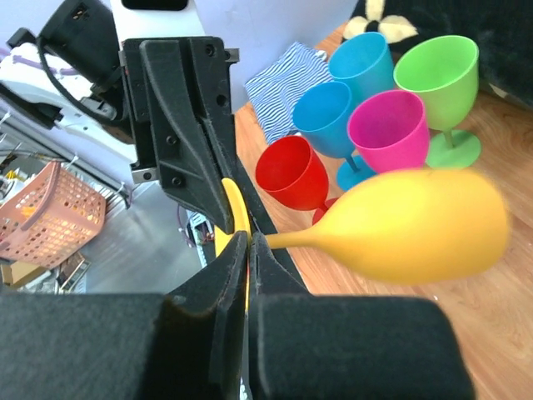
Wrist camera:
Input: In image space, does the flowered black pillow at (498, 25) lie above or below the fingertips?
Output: Above.
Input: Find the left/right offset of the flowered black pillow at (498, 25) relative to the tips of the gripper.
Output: Right by 26.2cm.
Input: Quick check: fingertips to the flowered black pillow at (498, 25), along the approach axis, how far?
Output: 29.0cm.
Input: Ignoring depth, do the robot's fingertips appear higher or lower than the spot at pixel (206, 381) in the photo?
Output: Higher.
